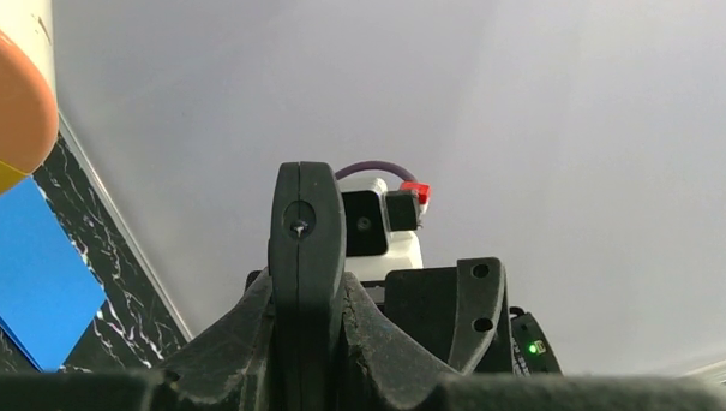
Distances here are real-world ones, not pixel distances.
[INFO] distance from the spot at pixel (267, 383) to the spot at pixel (523, 96): 0.734 meters.
[INFO] distance from the spot at pixel (580, 81) to the spot at pixel (133, 168): 0.677 meters.
[INFO] distance from the spot at pixel (724, 17) to the spot at pixel (333, 370): 0.824 meters.
[INFO] farthest of the spot at pixel (333, 370) and the spot at pixel (724, 17): The spot at pixel (724, 17).
[INFO] nearest pick (the spot at pixel (523, 96), the spot at pixel (267, 383)): The spot at pixel (267, 383).
